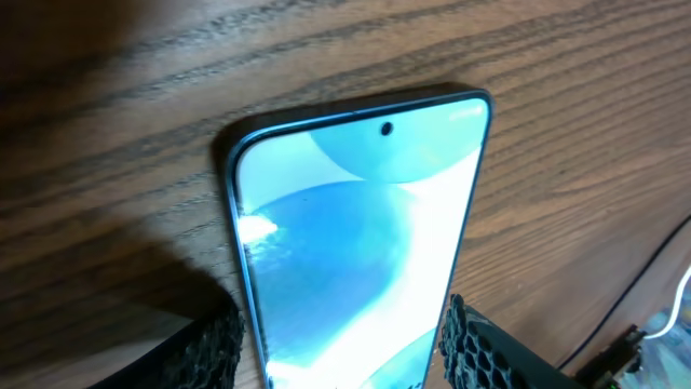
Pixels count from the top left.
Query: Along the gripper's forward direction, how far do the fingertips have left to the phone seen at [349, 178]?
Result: 0.007 m.
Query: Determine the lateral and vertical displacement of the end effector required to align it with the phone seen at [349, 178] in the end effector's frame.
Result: Right by 0.002 m, up by 0.038 m.
